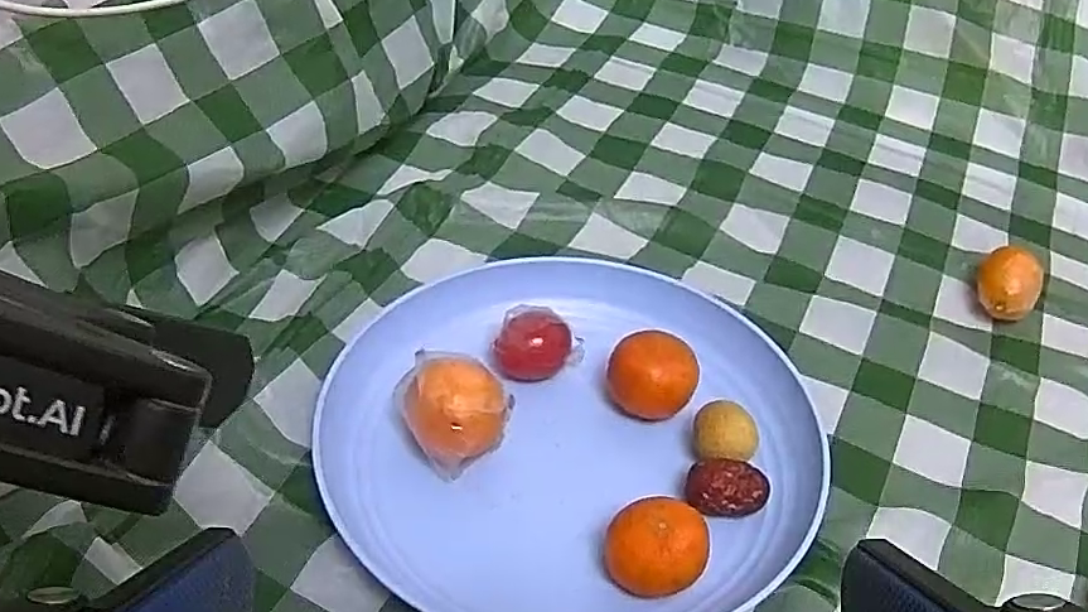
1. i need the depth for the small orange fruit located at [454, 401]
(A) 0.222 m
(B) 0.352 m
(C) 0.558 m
(B)
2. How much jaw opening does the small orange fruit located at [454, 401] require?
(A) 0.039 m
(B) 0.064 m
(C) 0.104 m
(A)
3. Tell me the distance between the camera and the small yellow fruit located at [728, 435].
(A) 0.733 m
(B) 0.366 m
(B)
